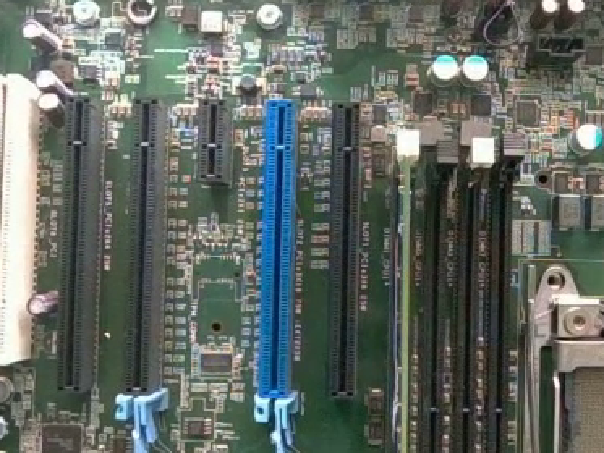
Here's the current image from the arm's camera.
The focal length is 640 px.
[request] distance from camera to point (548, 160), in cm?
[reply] ~19.9 cm
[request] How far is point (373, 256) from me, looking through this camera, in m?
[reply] ~0.201 m
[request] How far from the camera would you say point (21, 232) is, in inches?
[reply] ~8.0 in
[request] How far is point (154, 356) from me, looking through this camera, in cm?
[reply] ~20.2 cm
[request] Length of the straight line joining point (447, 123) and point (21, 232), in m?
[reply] ~0.136 m
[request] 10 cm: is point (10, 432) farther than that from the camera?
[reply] yep
